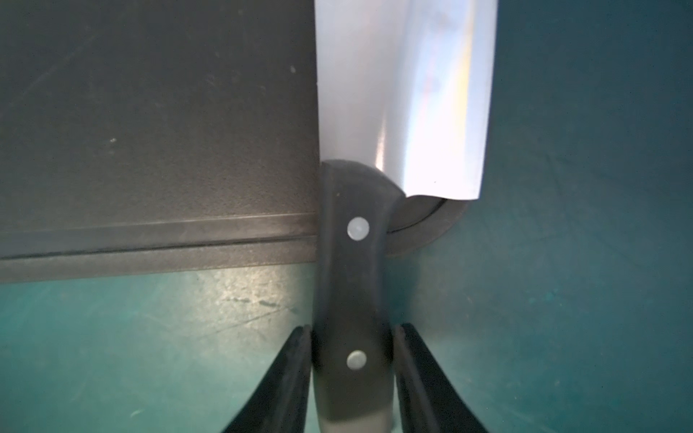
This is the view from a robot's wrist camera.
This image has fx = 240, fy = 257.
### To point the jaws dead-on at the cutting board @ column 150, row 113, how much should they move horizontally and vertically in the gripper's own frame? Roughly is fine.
3 in left, 3 in up

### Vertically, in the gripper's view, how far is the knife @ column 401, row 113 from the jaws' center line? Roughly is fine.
3 in up

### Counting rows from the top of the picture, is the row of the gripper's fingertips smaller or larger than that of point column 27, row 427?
smaller

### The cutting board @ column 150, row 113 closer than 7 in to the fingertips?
yes

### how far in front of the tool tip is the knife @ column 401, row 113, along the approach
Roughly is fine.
1 in

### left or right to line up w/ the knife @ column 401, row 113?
right

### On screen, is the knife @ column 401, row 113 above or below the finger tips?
above

